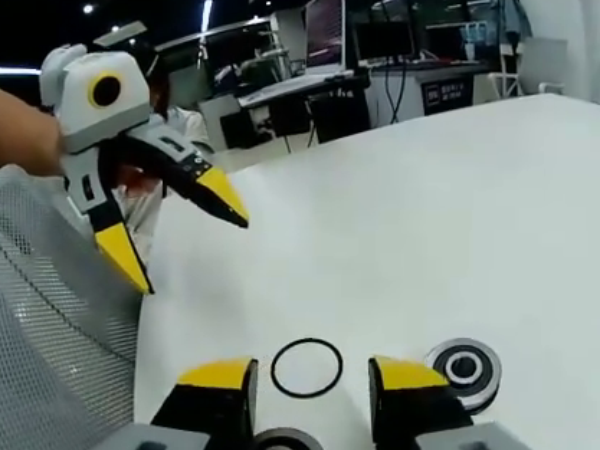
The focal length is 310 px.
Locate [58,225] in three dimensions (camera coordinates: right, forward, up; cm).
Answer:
(-22.6, 21.9, -0.2)

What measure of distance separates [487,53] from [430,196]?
92.52 inches

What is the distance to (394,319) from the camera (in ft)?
0.603

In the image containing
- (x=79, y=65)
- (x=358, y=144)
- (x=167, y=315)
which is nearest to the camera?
(x=79, y=65)

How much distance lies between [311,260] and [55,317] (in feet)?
0.720

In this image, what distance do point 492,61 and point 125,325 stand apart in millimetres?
2596

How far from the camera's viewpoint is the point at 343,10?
1.775 ft

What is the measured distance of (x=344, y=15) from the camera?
542mm

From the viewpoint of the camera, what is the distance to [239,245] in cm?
31.1

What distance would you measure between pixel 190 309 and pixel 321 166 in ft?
0.995

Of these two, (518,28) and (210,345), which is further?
(518,28)

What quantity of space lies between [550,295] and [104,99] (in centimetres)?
34.2

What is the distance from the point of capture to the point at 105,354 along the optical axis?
0.624ft

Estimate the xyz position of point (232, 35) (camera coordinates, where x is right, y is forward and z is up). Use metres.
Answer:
(-0.954, 3.586, 2.649)

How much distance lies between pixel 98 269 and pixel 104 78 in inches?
6.95

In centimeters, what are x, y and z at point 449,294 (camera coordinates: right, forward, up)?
(10.3, 18.9, -4.8)

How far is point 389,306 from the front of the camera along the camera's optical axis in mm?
195

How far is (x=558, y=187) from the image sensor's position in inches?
10.10

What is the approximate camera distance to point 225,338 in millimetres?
202

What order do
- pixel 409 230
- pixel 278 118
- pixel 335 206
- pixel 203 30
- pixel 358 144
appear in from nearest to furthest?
pixel 409 230 < pixel 335 206 < pixel 358 144 < pixel 278 118 < pixel 203 30

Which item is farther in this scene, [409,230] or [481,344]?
[409,230]

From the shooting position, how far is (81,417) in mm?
131
